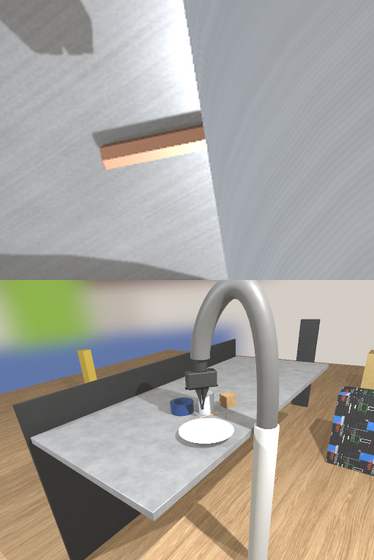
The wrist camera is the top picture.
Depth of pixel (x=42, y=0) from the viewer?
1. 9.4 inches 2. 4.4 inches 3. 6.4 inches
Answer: 2.
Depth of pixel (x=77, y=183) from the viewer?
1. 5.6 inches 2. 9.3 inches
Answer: 1.
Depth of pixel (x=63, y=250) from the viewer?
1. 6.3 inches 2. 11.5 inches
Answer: 1.
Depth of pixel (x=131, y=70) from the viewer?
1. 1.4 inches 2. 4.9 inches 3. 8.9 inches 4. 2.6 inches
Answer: 2.
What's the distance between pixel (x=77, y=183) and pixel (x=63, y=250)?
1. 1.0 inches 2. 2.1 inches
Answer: 1.
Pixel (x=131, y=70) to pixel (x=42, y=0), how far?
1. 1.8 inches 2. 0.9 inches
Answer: 2.
